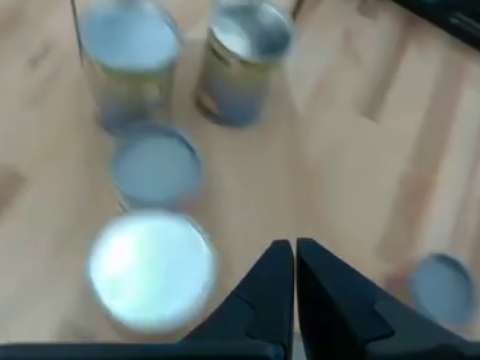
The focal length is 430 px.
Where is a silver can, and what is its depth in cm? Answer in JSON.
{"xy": [251, 27], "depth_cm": 32.4}
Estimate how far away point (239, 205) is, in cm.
37.0
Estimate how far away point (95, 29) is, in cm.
29.0
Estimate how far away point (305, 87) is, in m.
0.498
